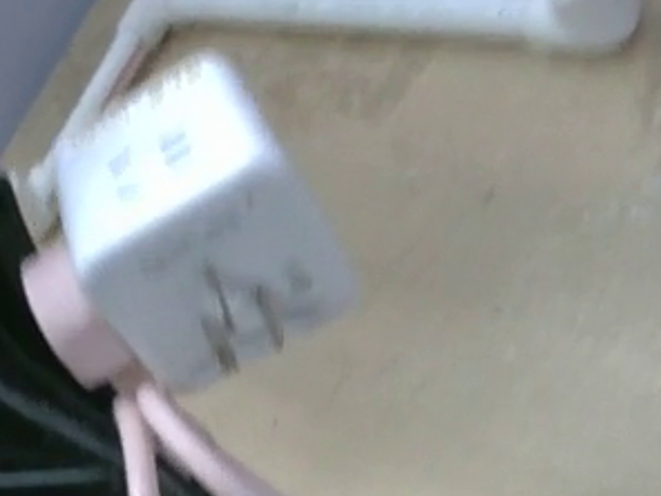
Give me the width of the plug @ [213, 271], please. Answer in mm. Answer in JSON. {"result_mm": 54}
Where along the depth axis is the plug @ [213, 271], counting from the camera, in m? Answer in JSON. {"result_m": 0.22}
